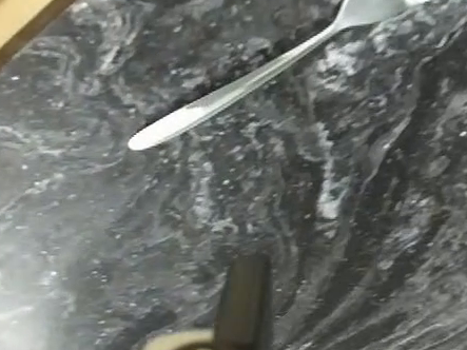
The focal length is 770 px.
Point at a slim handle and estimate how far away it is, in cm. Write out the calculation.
Location: (193, 114)
Opposite edges: (130, 148), (326, 41)
Apparent size = √((326 − 130)² + (148 − 41)²) = 223 px
Real size ≈ 11.7 cm
Distance = focal length × real size ÷ apparent size = 770 × 11.7 ÷ 223 = 40.4 cm
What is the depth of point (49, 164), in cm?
41.0
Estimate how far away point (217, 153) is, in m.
0.412
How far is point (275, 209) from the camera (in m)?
0.441
